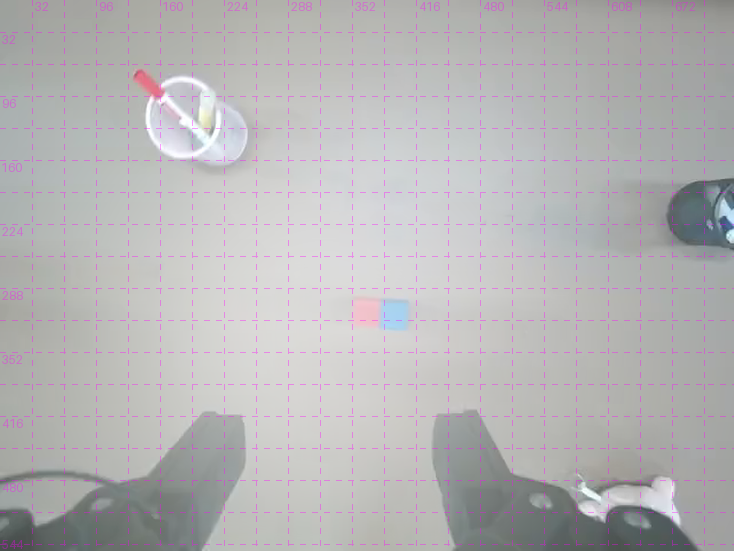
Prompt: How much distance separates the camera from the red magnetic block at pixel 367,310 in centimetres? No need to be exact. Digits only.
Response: 58

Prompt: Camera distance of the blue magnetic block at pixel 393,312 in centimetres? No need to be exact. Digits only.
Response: 58

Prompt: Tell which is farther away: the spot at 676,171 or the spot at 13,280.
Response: spot at 13,280

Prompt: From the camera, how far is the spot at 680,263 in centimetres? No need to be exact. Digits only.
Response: 57

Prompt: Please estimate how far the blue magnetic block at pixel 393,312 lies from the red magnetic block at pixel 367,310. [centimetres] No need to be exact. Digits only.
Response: 3

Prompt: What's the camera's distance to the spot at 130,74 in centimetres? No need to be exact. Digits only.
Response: 60

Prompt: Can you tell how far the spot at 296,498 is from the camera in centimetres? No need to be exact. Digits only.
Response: 66

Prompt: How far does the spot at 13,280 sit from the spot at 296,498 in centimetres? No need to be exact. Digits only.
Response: 53

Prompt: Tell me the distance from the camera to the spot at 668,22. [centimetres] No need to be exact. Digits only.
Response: 54

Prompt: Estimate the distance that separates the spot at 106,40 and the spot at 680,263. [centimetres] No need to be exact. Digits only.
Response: 83

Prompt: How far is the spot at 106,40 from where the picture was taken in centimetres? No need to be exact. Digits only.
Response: 60

